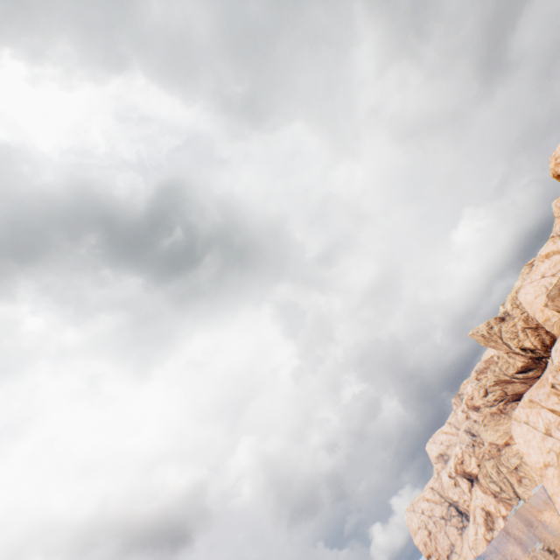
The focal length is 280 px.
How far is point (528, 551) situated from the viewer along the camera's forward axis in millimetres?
74375

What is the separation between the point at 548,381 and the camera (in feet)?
116

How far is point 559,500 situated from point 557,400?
1396 centimetres

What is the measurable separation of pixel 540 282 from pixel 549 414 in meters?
19.2

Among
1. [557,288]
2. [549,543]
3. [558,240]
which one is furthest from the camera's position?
[549,543]

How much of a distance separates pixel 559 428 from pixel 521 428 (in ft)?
20.7

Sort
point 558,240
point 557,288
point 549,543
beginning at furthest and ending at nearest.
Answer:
point 549,543 → point 558,240 → point 557,288

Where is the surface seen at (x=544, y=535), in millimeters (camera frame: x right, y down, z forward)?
(68062, 65812, 72000)

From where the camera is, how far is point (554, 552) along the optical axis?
61.8 metres

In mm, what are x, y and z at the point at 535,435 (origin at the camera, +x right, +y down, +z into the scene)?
(35840, 21823, 39344)

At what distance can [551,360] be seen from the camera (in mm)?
34219

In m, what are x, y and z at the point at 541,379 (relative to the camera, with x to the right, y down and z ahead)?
(35.88, 13.64, 38.47)

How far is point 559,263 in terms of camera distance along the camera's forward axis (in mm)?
41312

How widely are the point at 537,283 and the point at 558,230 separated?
8.26m

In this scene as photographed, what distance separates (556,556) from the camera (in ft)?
197

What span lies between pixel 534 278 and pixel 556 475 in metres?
27.7

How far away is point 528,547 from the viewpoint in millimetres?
76375

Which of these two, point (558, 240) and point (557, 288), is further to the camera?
point (558, 240)

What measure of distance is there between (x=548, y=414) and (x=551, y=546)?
192 feet

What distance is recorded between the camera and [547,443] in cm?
3778

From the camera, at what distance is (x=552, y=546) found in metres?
64.4

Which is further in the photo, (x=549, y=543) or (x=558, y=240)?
(x=549, y=543)
